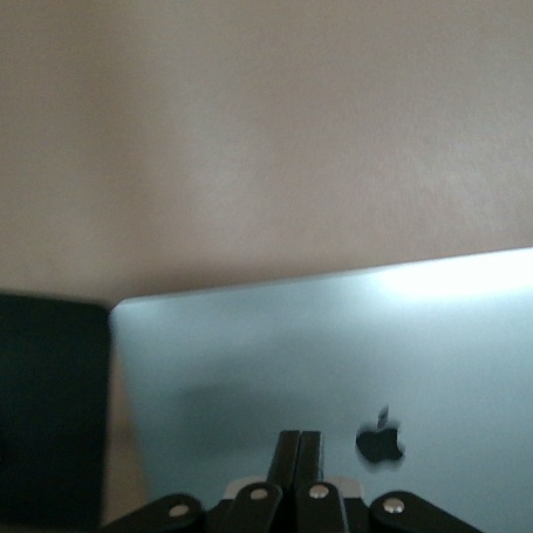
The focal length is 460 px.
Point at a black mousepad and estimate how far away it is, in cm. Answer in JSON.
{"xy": [31, 356], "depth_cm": 28.7}
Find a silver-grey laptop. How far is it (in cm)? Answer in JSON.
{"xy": [479, 357], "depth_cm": 28.1}
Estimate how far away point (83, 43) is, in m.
0.266
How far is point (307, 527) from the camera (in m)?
0.097
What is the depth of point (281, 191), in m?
0.275
